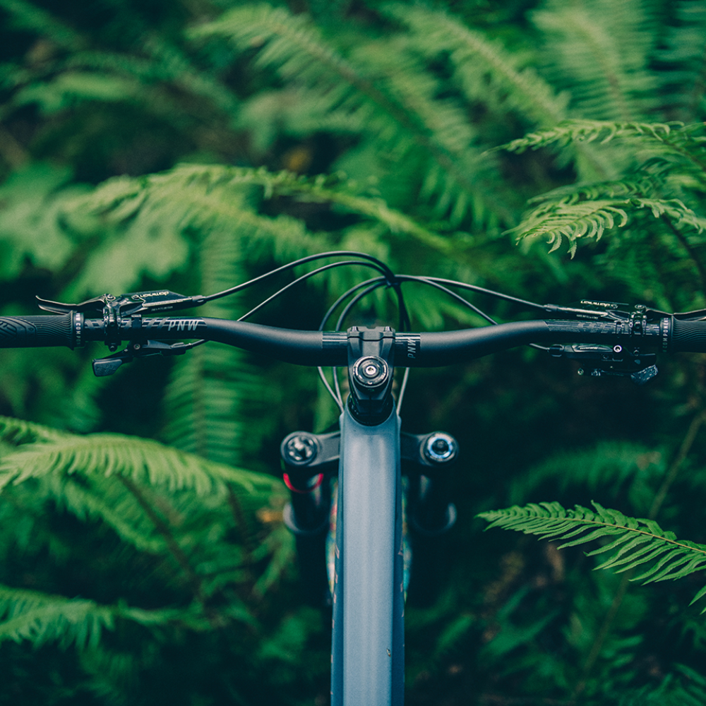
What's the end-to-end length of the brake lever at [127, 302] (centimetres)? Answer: I make the brake lever at [127, 302] about 14.3 cm.
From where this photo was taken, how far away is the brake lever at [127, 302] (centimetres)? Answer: Maybe 59.3 cm.
